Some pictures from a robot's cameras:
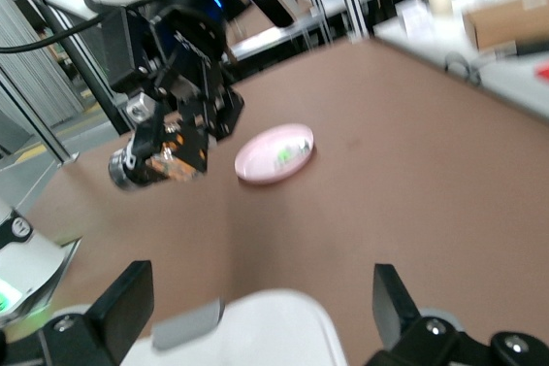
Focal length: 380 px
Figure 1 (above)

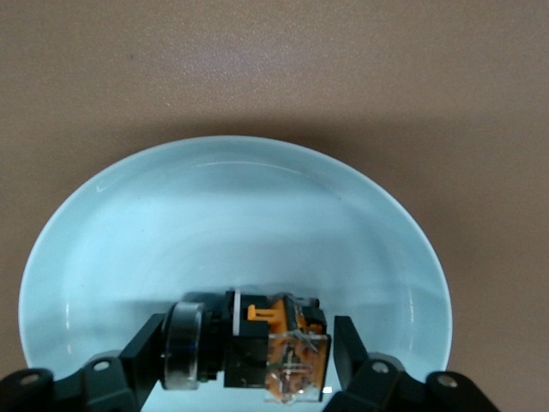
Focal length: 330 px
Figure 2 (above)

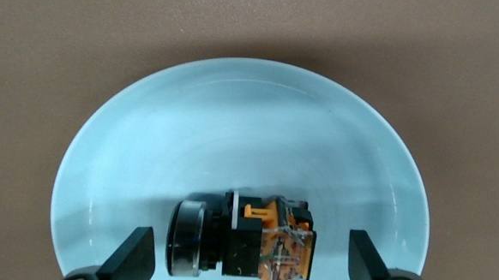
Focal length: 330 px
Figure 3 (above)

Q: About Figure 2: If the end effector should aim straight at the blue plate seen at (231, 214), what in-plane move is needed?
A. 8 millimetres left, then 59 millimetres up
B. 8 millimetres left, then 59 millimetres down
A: A
